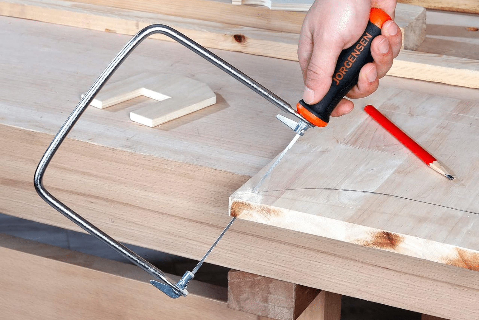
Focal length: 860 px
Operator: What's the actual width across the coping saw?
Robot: Roughly 17.4 cm
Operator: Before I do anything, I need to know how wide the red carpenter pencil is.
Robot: Roughly 0.8 cm
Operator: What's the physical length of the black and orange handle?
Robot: Roughly 11.5 cm
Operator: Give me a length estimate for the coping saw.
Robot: Roughly 31.7 cm
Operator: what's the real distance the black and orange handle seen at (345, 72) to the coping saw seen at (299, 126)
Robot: Roughly 6.8 cm
